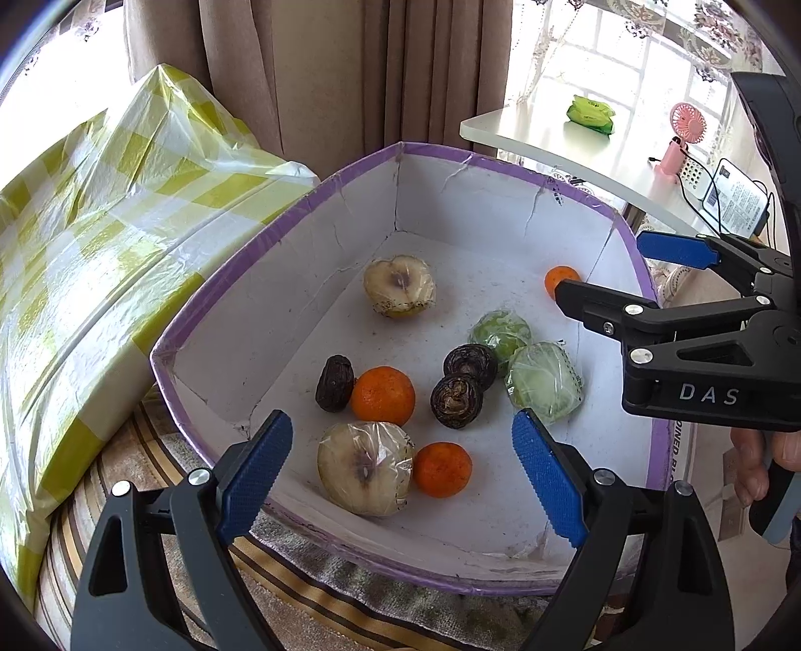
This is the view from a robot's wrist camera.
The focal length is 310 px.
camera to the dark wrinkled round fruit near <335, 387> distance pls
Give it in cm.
20.3 cm.

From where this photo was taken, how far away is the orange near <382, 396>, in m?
0.195 m.

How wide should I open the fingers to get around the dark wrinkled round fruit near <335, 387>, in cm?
2.4 cm.

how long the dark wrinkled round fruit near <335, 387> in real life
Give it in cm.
4.0 cm.

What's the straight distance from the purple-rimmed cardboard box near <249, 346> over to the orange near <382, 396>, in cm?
9.7 cm.

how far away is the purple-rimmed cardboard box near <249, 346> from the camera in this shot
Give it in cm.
19.2 cm.

